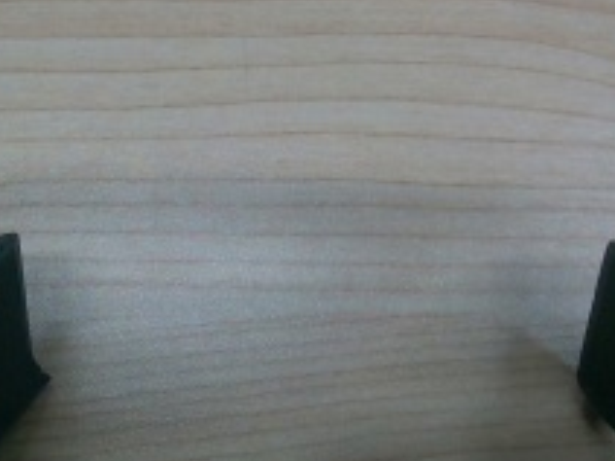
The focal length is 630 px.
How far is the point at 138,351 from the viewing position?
0.101 meters

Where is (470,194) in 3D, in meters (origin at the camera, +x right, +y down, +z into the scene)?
(0.029, -0.007, 0.119)

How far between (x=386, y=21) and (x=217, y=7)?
36 millimetres

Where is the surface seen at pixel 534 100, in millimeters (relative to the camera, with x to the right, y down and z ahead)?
(44, -26, 131)

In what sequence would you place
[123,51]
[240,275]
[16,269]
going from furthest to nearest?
[123,51] → [240,275] → [16,269]

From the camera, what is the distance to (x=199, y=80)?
0.416 feet

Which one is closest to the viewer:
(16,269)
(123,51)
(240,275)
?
(16,269)

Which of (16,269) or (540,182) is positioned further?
(540,182)

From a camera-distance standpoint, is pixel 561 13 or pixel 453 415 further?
pixel 561 13

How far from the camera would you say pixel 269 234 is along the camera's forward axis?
0.369 ft

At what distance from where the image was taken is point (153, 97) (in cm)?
12.4

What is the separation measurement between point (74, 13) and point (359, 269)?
8.3 cm

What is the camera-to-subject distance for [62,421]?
0.095 metres

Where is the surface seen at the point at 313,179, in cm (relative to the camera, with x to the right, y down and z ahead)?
(0.1, -0.9, 11.8)

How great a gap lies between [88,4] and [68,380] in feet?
0.270

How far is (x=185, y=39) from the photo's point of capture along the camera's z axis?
5.18 inches

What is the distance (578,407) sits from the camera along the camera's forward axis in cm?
10.3

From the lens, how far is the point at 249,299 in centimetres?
10.7

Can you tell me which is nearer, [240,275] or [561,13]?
[240,275]

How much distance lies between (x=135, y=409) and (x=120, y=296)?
20mm

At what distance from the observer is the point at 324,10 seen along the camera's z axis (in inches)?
5.44

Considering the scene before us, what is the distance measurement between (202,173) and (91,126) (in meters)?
0.024

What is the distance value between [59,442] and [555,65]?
0.387ft
